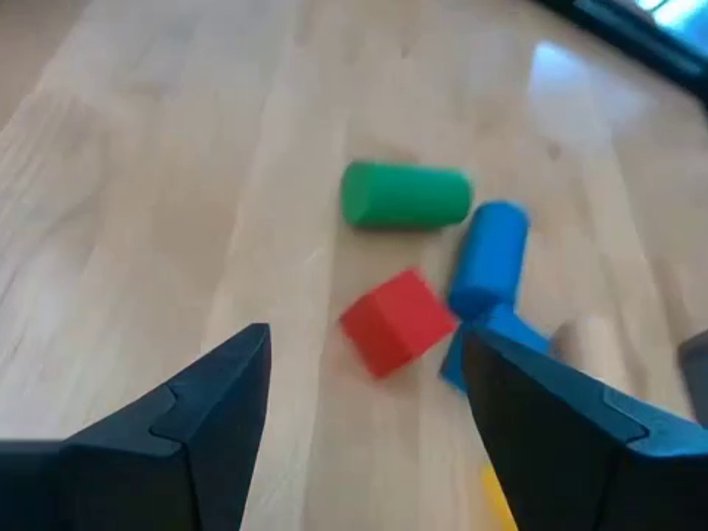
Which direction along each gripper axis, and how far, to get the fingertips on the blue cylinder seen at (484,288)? 6.1 cm to the right; 2.5 cm down; 10.0 cm forward
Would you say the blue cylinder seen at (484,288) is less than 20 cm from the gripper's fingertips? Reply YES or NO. YES
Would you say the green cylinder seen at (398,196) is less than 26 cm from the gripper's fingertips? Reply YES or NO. YES
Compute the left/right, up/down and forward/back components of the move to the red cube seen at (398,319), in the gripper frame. 1.9 cm to the right; 2.4 cm down; 6.7 cm forward
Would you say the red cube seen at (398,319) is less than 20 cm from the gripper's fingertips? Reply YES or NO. YES
